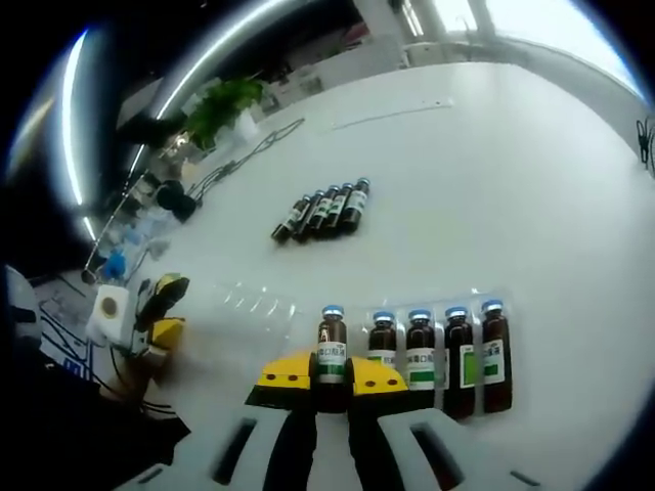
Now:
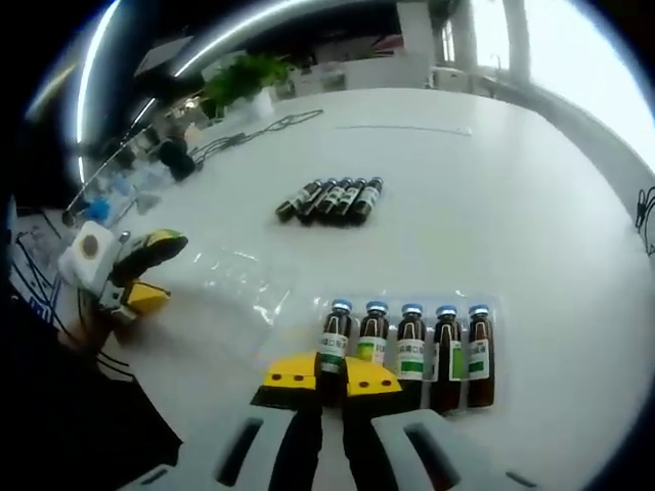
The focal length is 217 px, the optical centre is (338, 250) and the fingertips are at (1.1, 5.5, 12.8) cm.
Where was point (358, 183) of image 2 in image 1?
[345, 189]
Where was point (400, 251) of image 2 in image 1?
[397, 253]
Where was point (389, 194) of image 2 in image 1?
[378, 194]
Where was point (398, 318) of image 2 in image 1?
[406, 326]
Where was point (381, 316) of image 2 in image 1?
[388, 327]
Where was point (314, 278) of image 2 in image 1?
[317, 296]
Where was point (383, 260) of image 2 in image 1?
[380, 267]
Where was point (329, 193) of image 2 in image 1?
[317, 207]
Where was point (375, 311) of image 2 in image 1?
[381, 322]
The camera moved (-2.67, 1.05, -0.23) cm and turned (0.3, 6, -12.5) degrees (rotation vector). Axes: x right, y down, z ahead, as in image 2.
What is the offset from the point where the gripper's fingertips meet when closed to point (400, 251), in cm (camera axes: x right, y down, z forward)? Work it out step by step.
In image 1: (397, 253)
Lens distortion: small
With the camera's turn undone = (397, 253) rotated by (-0.3, -6, 12.5) degrees = (371, 264)
Shift in x = 371 - 400 = -29 px
Pixels from centre = 371 - 338 = 33 px
Depth = (focal length · move right - pixels from centre · move ahead) / shift = (217 · (-2.67) - 33 · (-0.23)) / (-29) = (-579.39 - (-7.59)) / (-29) = -571.8 / (-29) = 19.7 cm
Right of the camera ≈ 5.8 cm
Down from the camera ≈ 0.0 cm
Offset = (right, down, depth) - fingertips = (5.8, 0.0, 19.7) - (1.1, 5.5, 12.8) = (4.7, -5.5, 6.9) cm
If I closed now, would that point be between the fingertips? no
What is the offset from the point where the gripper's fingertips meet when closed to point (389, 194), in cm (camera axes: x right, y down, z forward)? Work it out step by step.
In image 1: (378, 194)
Lens distortion: small
With the camera's turn undone = (378, 194) rotated by (-0.3, -6, 12.5) degrees = (366, 203)
Shift in x = 366 - 389 = -23 px
Pixels from centre = 366 - 338 = 28 px
Depth = (focal length · move right - pixels from centre · move ahead) / shift = (217 · (-2.67) - 28 · (-0.23)) / (-23) = (-579.39 - (-6.44)) / (-23) = -572.95 / (-23) = 24.9 cm
Right of the camera ≈ 6.1 cm
Down from the camera ≈ -6.8 cm
Offset = (right, down, depth) - fingertips = (6.1, -6.8, 24.9) - (1.1, 5.5, 12.8) = (5.0, -12.3, 12.1) cm
If I closed now, would that point be between the fingertips? no
